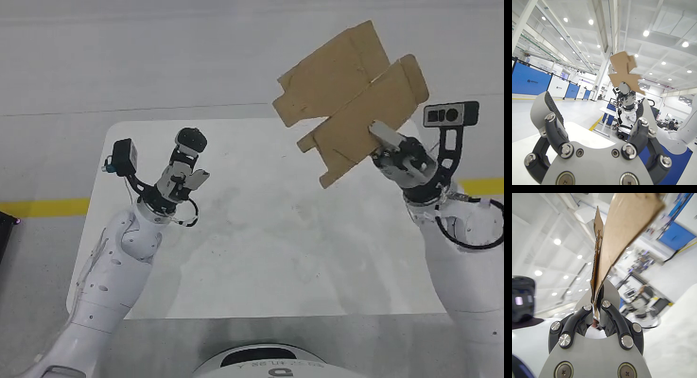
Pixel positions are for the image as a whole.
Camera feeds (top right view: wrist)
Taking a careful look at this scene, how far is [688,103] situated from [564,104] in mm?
8183

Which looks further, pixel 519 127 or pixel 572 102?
pixel 572 102

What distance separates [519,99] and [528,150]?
2.945m

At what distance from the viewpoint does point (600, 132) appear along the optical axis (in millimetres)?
2320

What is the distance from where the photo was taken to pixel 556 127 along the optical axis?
72 mm

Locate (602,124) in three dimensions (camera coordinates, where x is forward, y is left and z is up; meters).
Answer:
(3.011, 0.078, -1.165)

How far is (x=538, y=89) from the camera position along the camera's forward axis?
300.2 centimetres

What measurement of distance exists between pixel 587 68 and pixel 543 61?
305.9 cm

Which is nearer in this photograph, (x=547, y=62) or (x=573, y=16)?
(x=573, y=16)

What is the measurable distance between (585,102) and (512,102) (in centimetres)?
418.9

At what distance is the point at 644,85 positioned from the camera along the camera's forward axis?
7371 mm

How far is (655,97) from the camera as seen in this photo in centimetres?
699.8

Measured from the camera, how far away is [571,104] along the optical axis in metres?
4.093

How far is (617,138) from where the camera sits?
2392 mm

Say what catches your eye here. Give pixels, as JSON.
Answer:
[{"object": "carton", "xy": [623, 71]}]

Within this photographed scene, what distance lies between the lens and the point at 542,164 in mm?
57

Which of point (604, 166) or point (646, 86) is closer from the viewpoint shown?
point (604, 166)

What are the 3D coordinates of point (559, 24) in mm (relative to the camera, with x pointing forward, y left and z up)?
(3584, 2058, 3127)
